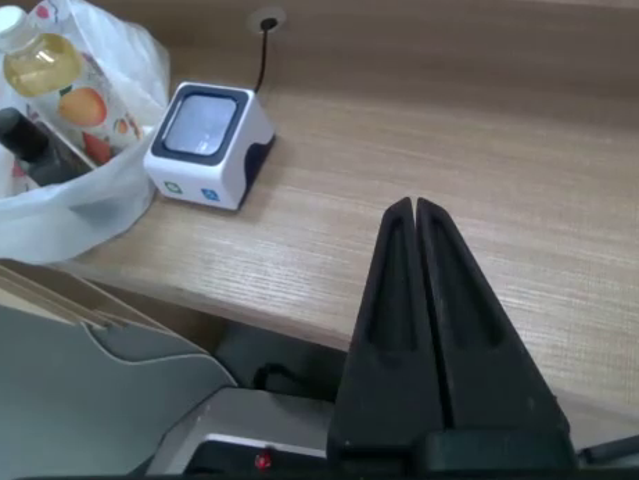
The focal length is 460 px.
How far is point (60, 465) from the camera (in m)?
1.08
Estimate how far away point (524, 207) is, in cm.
45.1
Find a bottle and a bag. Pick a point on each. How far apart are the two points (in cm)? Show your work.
Bottle: at (53, 74), depth ≈ 40.7 cm
Bag: at (10, 219), depth ≈ 39.9 cm
Offset across the image ≈ 13.6 cm
Depth offset = 40.7 - 39.9 = 0.8 cm
Straight-line distance = √(offset across the image² + depth offset²) = √(13.6² + 0.8²) = 13.6 cm
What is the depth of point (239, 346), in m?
1.13
